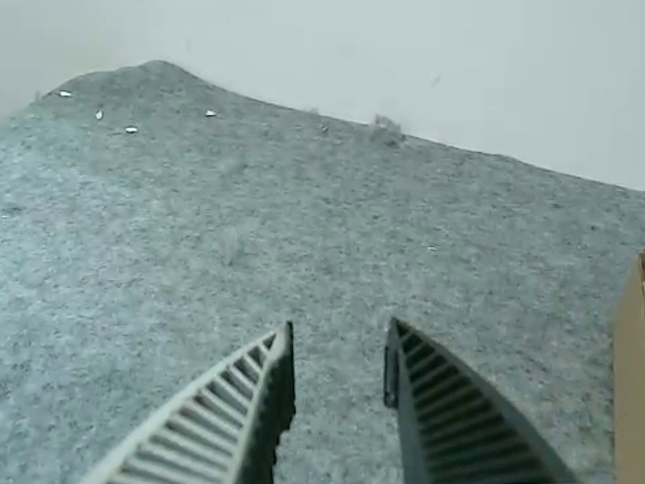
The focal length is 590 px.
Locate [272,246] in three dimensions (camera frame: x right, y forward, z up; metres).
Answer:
(-0.033, 0.400, -0.003)

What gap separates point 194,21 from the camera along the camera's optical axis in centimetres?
62.6

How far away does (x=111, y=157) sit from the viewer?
478 mm

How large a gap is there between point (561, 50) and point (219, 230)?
12.35 inches

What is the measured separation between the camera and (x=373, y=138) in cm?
52.1

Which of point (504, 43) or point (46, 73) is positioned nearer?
point (504, 43)

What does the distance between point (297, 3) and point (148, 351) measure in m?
0.375

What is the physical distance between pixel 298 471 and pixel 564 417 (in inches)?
5.75

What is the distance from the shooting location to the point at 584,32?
0.461 metres

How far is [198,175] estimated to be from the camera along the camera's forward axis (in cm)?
45.9

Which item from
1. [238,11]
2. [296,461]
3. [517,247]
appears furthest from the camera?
[238,11]

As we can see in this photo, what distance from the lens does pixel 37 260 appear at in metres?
0.381

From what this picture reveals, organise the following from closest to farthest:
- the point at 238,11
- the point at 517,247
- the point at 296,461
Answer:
the point at 296,461 → the point at 517,247 → the point at 238,11

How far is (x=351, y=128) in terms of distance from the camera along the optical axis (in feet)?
1.748

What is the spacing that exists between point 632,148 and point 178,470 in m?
0.510

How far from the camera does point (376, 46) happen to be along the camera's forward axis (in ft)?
1.814

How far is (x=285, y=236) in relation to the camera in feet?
1.339

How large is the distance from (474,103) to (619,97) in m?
0.123

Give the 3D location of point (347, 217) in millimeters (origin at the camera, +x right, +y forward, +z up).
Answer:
(18, 426, 17)

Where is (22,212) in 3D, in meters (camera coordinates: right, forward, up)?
(-0.208, 0.426, 0.021)

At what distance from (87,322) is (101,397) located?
52 millimetres

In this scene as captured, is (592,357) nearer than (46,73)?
Yes

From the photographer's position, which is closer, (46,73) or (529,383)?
(529,383)
